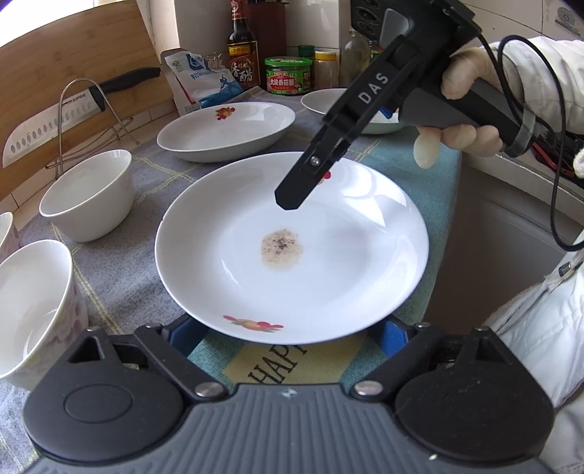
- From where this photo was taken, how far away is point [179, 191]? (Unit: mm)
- ~258 millimetres
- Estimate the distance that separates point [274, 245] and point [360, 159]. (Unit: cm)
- ~16.7 centimetres
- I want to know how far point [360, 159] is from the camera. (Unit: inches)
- ~11.5 inches
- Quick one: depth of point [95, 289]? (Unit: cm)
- ~17.0 centimetres
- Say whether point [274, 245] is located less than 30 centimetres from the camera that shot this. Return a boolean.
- true
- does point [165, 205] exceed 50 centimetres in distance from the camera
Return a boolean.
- false
